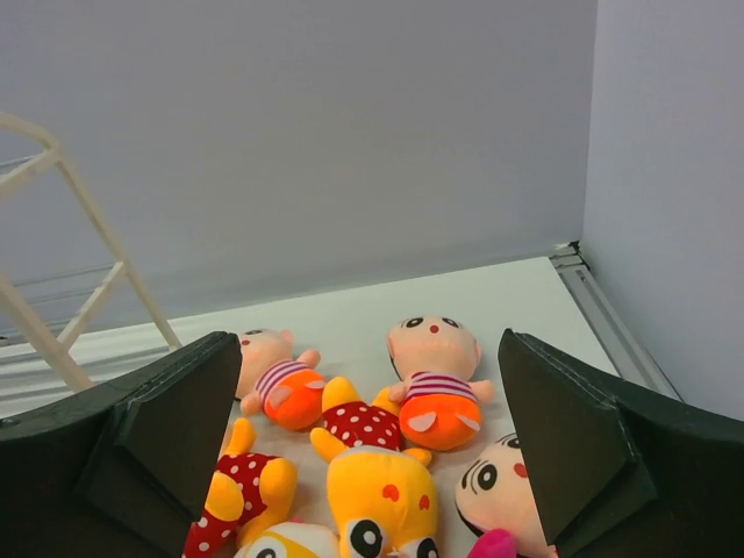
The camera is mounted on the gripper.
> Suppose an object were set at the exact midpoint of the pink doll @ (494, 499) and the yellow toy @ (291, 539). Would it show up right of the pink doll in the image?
No.
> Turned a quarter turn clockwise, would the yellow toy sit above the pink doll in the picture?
Yes.
